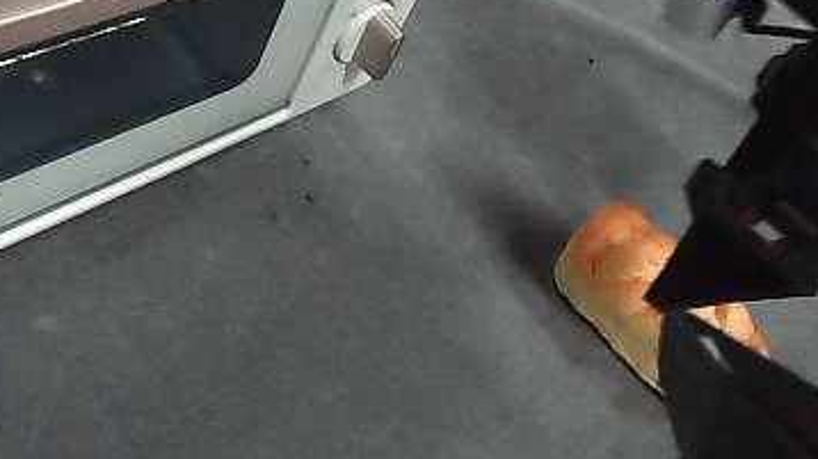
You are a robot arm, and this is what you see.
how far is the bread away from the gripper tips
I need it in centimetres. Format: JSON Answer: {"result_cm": 40.6}
